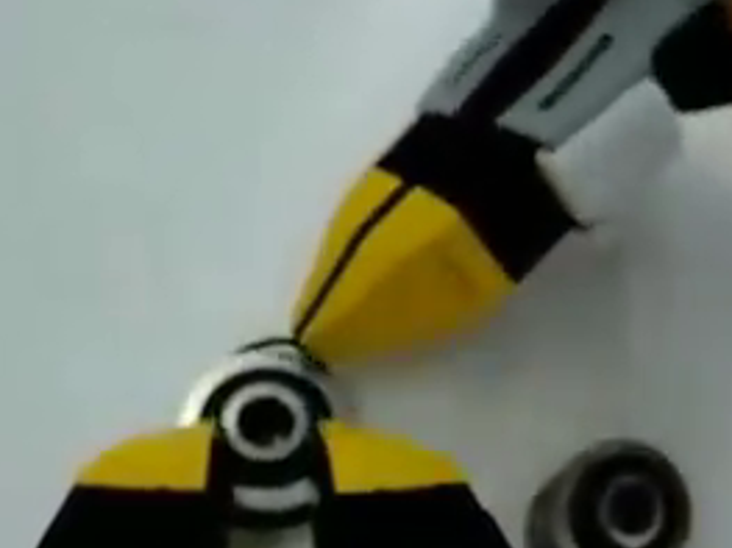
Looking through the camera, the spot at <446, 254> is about 124 millimeters away.
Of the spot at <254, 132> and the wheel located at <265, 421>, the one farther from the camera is the spot at <254, 132>.
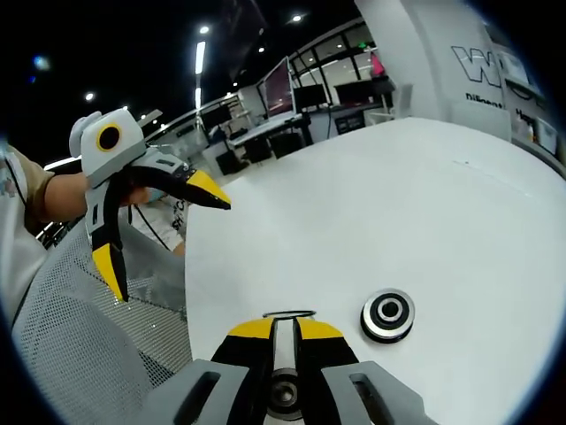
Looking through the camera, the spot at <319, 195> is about 316 millimeters away.
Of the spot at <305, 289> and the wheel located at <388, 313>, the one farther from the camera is the spot at <305, 289>.
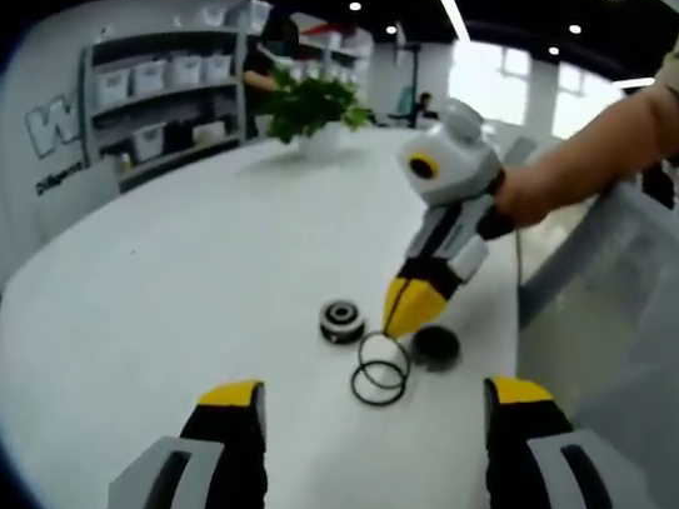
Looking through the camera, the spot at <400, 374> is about 202 millimeters away.
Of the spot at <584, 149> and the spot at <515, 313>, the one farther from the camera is the spot at <515, 313>.
